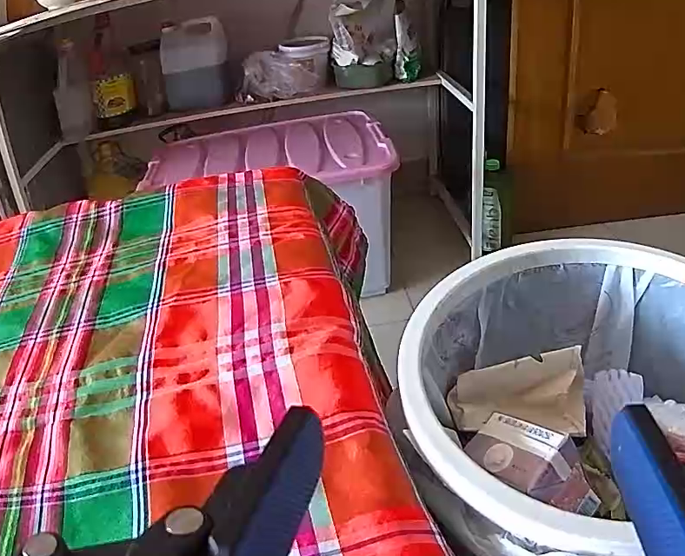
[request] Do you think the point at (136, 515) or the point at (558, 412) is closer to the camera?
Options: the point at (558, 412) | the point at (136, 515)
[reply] the point at (136, 515)
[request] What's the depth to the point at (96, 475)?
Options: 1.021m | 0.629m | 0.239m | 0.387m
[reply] 0.239m
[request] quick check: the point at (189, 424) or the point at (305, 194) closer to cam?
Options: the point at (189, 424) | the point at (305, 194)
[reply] the point at (189, 424)
